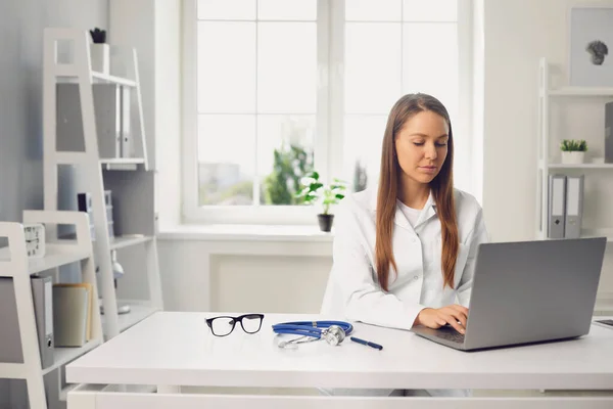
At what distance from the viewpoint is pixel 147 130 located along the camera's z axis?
3.93 m

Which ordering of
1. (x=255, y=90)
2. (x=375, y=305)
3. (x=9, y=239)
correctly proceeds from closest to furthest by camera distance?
(x=375, y=305), (x=9, y=239), (x=255, y=90)

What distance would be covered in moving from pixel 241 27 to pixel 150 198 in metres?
1.19

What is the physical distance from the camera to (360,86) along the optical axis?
4.23m

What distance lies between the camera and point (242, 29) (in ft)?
14.0

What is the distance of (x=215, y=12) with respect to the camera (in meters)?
4.26

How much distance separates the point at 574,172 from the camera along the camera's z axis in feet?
12.5

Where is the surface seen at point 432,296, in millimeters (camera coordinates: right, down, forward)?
(336, 243, 2156)

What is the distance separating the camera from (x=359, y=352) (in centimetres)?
171

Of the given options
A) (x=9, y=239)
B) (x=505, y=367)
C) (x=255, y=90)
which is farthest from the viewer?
(x=255, y=90)

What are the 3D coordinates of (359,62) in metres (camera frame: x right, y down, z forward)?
(0.27, -0.74, 4.23)

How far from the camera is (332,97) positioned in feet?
13.9

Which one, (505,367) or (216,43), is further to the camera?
(216,43)

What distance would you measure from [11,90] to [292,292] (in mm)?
1670

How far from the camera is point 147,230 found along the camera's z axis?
3576 millimetres

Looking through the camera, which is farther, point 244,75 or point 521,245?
point 244,75

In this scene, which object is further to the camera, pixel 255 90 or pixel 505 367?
pixel 255 90

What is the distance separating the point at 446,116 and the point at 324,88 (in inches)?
82.9

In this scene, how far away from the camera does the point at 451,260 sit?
2.13 m

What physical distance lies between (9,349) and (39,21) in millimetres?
1352

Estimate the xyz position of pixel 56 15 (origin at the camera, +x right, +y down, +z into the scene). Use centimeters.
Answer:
(-101, -76, 328)

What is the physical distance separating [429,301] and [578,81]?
6.70ft

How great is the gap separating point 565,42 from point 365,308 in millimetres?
2311
